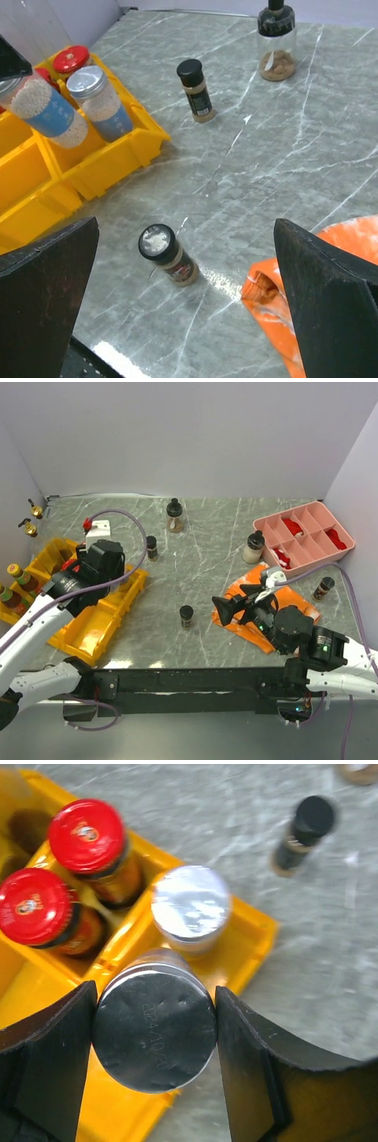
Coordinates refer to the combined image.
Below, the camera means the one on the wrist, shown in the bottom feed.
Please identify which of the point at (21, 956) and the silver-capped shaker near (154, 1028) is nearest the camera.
The silver-capped shaker near (154, 1028)

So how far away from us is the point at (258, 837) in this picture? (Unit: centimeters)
About 39.6 centimeters

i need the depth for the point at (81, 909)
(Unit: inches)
About 10.9 inches

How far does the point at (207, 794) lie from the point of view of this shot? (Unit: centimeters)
About 40.5 centimeters

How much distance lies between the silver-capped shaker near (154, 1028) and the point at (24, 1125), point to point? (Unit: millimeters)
About 64 millimeters

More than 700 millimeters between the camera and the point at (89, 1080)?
No

